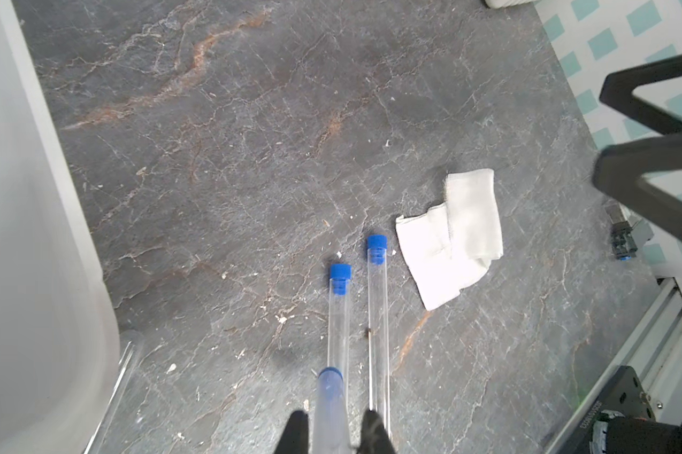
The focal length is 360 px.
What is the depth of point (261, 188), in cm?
25.9
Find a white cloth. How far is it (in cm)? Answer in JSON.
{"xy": [456, 230], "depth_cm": 32.1}
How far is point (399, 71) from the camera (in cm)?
35.7
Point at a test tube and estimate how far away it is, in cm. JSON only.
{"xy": [377, 241], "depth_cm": 27.8}
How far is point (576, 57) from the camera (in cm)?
54.5
